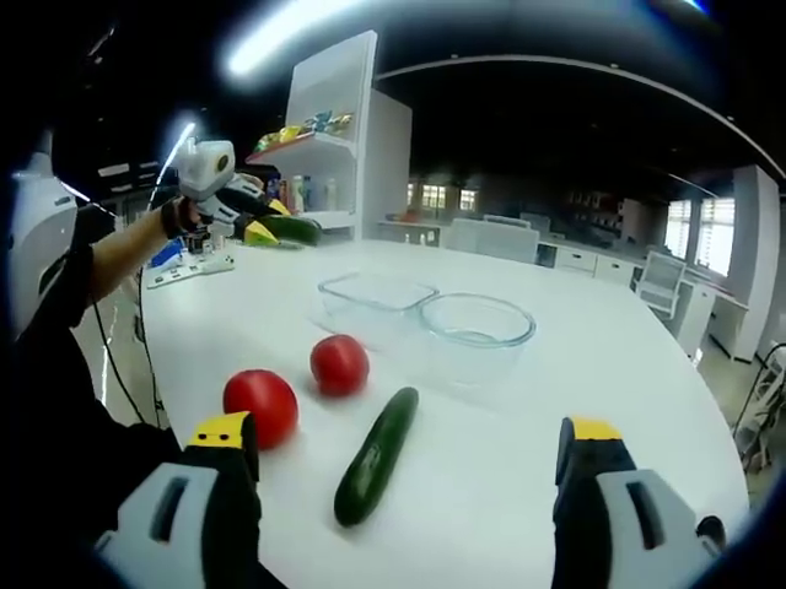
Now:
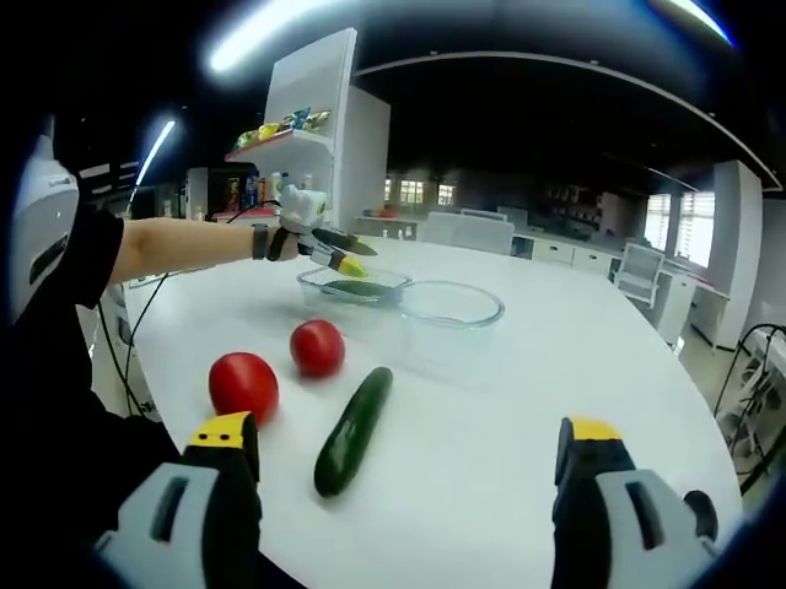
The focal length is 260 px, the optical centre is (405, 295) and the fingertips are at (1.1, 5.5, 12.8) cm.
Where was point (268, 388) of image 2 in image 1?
[287, 408]
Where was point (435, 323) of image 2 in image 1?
[466, 343]
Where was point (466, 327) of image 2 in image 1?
[498, 346]
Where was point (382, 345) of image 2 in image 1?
[408, 363]
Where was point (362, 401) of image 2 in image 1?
[387, 425]
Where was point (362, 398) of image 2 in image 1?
[388, 421]
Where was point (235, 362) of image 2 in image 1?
[251, 380]
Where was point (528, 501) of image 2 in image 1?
[544, 516]
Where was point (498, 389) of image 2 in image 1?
[527, 412]
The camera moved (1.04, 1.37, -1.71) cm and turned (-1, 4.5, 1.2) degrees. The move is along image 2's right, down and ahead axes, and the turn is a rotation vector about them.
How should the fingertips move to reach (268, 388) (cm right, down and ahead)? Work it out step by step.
In image 1: (287, 408)
Lens distortion: too large to triangulate
Estimated depth ≈ 20.4 cm
Right of the camera ≈ -12.6 cm
Down from the camera ≈ 8.5 cm
From the fingertips = (right, down, depth) - fingertips = (-12.6, 8.5, 20.4) - (1.1, 5.5, 12.8) = (-13.7, 3.0, 7.6) cm
Between the fingers? no
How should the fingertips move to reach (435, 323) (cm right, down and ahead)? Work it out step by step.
In image 1: (466, 343)
Lens distortion: small
Corrected for the turn = (466, 343) rotated by (1, -4.5, -1.2) degrees = (446, 337)
Disparity in y = 337 - 323 = 14 px
Pixels from centre = 337 - 295 = 42 px
Depth = (focal length · move down - pixels from centre · move ahead) / disparity = (260 · 1.37 - 42 · (-1.71)) / 14 = (356.2 - (-71.82)) / 14 = 428.02 / 14 = 30.6 cm
Right of the camera = (x - centre x) · depth / focal length = (435 - 405) · 30.6 / 260 = 3.5 cm
Down from the camera = (y - centre y) · depth / focal length = (323 - 295) · 30.6 / 260 = 3.3 cm
From the fingertips = (right, down, depth) - fingertips = (3.5, 3.3, 30.6) - (1.1, 5.5, 12.8) = (2.4, -2.2, 17.8) cm
Between the fingers? no
